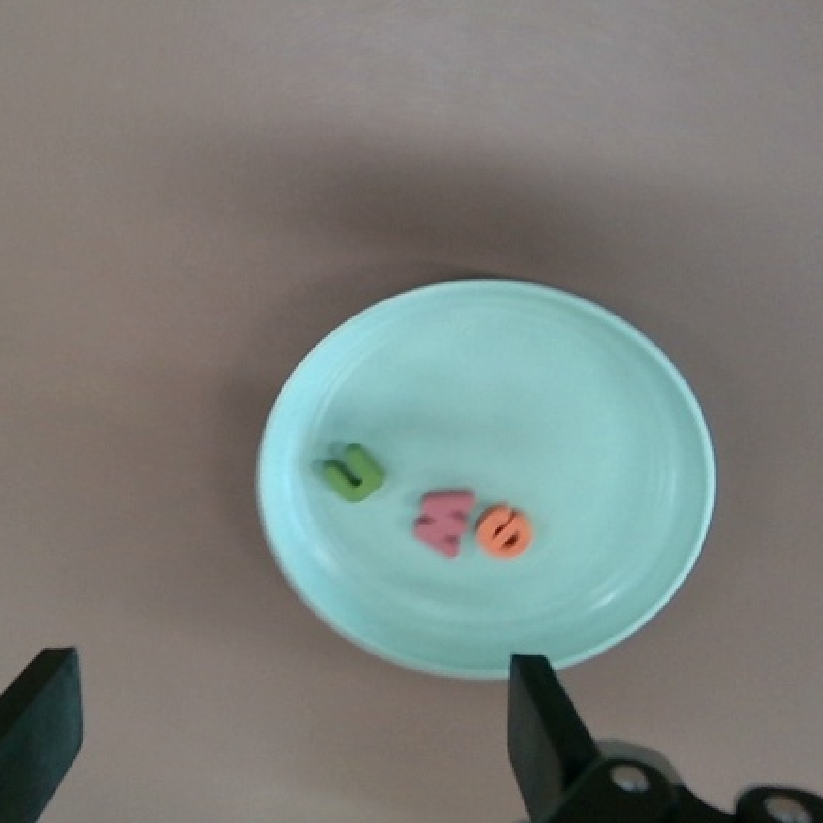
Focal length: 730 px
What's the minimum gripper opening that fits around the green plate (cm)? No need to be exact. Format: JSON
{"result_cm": 20}
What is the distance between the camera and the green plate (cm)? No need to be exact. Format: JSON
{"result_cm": 34}
